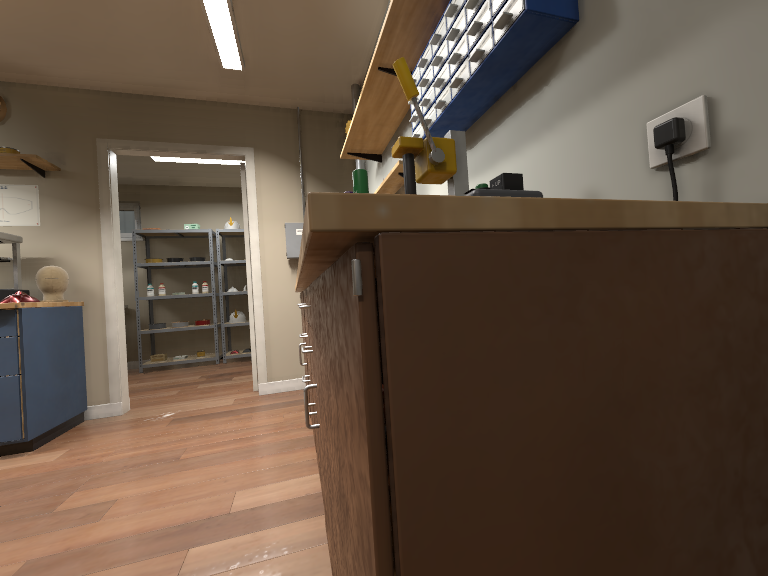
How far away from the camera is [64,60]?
2128 millimetres

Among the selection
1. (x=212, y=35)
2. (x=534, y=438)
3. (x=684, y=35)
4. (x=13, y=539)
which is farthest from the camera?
(x=212, y=35)

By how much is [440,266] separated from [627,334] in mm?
222

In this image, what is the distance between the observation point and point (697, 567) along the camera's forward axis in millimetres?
345

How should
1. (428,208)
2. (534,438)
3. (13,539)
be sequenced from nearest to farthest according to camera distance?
(428,208) < (534,438) < (13,539)

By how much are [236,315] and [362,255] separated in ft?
14.901

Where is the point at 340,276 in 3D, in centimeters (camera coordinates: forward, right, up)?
(35.3, -4.9, 1.3)

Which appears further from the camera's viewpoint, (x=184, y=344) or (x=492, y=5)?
(x=184, y=344)

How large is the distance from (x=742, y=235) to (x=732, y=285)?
0.065 meters

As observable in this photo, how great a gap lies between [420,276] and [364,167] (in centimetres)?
250.3

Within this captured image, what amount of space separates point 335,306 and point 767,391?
54.5 cm

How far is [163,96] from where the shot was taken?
2556 mm

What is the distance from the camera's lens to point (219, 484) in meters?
1.398

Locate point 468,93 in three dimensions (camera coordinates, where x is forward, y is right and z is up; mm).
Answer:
(918, 245, 565)

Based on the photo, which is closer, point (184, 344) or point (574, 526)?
point (574, 526)

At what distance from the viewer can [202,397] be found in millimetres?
2727

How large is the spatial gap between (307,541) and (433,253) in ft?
3.906

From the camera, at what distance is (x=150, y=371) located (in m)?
3.996

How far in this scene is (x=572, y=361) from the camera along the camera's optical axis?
1.011ft

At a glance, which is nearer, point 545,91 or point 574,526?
point 574,526

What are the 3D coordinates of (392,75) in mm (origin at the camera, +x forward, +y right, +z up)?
(1376, 37, 925)

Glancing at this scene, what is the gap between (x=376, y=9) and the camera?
1899 mm

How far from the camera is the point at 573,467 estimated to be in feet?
0.998
